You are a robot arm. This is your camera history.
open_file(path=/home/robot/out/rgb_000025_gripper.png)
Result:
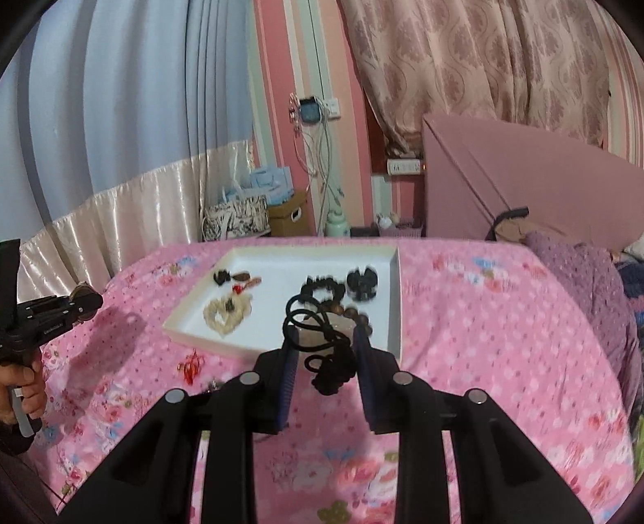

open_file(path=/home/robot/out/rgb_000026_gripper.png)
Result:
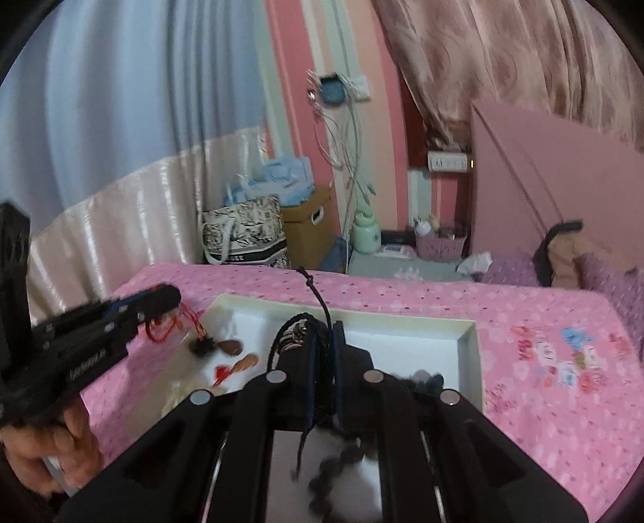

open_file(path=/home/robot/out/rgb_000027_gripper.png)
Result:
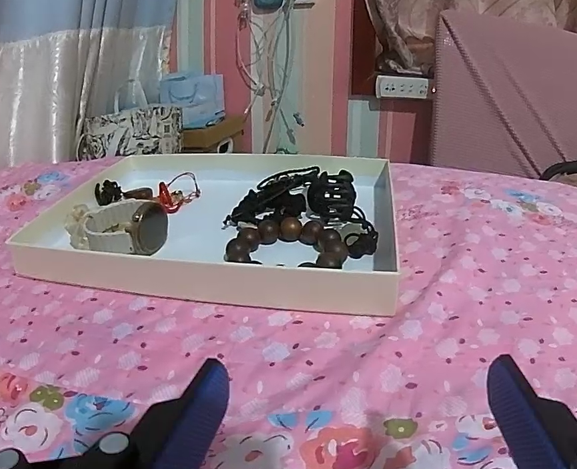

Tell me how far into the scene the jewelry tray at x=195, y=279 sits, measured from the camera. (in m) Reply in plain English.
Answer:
That's 0.271 m.
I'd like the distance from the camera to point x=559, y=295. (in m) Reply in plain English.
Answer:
It's about 0.249 m away.
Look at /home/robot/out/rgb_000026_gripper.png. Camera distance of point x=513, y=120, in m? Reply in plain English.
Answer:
It's roughly 0.517 m from the lens.
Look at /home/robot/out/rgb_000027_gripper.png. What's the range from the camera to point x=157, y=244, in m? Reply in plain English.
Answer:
Close to 0.341 m.
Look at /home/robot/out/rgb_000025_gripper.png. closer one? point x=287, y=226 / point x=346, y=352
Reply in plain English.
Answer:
Point x=346, y=352, it seems.
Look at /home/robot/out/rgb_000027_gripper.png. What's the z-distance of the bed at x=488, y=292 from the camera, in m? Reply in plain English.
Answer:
It's roughly 0.265 m from the lens.
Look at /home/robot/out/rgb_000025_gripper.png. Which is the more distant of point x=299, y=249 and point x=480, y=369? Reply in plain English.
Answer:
The more distant is point x=299, y=249.
